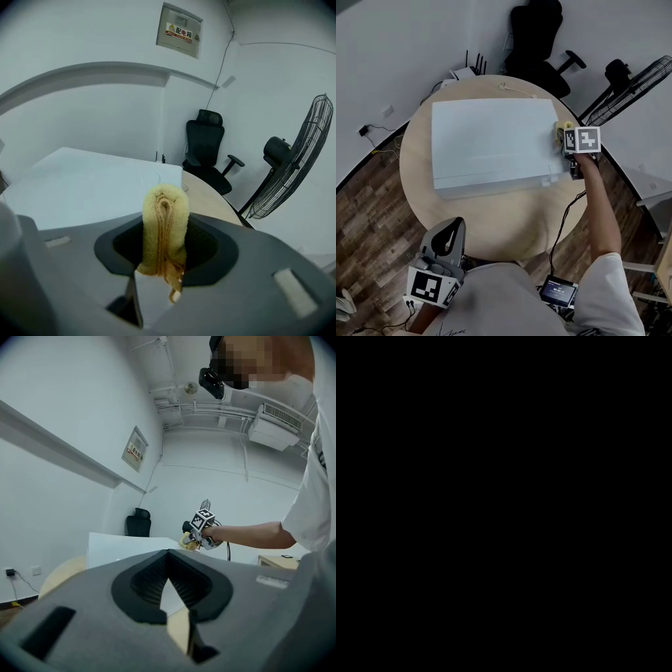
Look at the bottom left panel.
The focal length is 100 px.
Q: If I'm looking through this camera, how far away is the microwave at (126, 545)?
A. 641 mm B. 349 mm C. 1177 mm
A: B
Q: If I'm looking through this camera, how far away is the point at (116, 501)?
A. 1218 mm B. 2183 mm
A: A
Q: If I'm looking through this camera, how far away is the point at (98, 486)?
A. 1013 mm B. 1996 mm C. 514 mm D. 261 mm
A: A
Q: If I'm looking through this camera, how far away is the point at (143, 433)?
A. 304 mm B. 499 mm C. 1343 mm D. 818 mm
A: C
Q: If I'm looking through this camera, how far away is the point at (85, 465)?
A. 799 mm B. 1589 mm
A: A
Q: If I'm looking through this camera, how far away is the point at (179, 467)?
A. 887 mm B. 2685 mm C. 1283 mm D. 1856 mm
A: D
